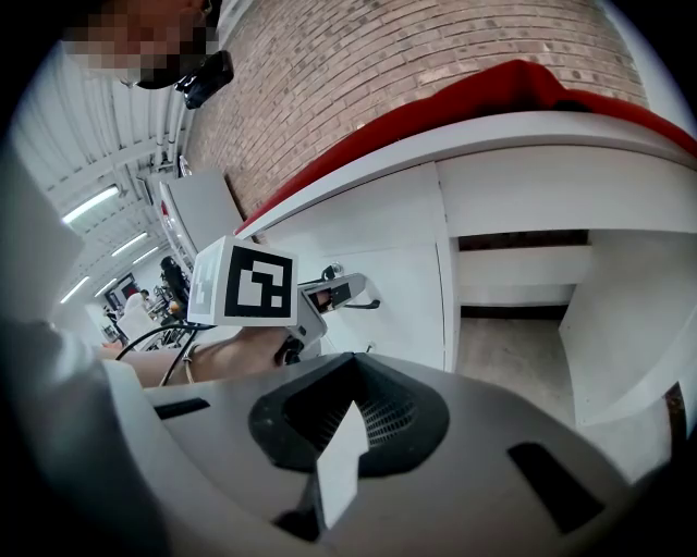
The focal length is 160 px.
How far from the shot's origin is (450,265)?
0.163 meters

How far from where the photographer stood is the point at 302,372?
3.17 inches

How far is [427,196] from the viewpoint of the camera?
0.140 metres

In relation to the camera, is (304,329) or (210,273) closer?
(210,273)

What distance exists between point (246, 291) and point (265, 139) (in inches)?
48.78

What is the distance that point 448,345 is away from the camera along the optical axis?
226mm

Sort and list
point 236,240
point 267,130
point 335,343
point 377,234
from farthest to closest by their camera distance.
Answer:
point 267,130 > point 335,343 > point 377,234 > point 236,240

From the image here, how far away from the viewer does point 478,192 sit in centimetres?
11.8

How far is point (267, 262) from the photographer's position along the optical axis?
124 millimetres

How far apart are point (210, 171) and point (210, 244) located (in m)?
0.682

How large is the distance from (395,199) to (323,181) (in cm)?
7.8

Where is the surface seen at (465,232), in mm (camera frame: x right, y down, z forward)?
(115, -43, 143)

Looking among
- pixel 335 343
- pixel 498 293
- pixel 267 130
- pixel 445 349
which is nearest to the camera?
pixel 445 349

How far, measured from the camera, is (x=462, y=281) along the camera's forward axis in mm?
607

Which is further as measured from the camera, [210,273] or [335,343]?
[335,343]

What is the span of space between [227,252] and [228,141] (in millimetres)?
1721

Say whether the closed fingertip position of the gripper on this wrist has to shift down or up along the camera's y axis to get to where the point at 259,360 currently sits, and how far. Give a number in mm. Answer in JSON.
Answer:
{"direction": "down", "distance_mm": 20}

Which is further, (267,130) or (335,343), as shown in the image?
(267,130)

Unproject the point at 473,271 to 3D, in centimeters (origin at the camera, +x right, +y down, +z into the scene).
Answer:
(47.6, -1.4, 55.7)

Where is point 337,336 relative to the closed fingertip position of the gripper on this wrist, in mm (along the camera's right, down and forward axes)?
(-28, 106, 302)

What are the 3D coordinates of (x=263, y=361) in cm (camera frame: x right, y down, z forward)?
(-7.6, 7.5, 12.4)

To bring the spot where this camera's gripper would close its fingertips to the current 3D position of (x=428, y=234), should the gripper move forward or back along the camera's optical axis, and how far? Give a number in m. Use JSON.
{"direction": "forward", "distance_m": 0.053}

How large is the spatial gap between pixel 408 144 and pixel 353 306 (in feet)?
0.787

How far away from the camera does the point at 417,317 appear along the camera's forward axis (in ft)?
0.751

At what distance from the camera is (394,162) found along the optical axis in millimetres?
86

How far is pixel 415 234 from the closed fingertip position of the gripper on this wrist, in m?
0.137

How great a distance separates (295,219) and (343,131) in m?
0.674
